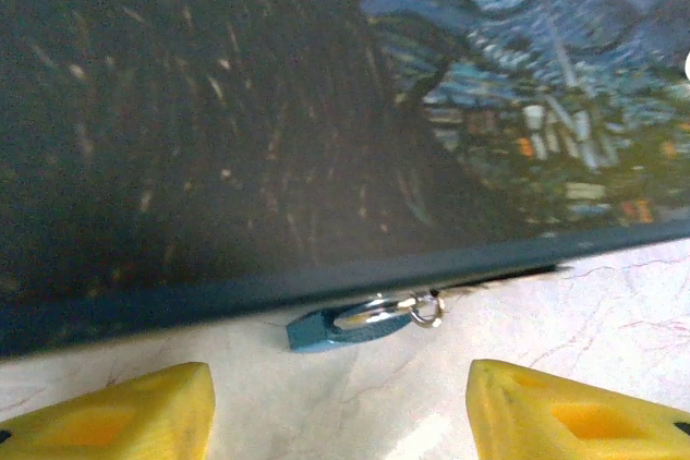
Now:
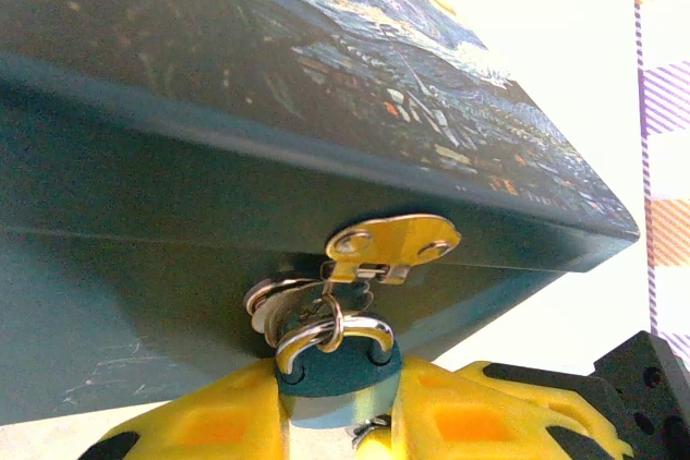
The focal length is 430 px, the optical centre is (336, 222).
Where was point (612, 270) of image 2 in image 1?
out of view
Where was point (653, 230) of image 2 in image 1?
out of view
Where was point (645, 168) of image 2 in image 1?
out of view
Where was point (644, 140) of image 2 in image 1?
out of view
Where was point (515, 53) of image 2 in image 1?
out of view
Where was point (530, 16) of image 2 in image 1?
out of view
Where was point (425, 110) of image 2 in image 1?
moved
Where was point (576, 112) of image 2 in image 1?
out of view
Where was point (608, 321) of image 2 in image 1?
out of view
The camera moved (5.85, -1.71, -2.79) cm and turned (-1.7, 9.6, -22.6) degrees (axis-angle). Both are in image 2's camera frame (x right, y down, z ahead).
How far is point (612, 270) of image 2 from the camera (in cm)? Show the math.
In image 1: out of view, so can't triangulate
Estimated depth ≈ 44.0 cm
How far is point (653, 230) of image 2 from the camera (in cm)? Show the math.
In image 1: out of view, so can't triangulate
Estimated depth ≈ 56.9 cm
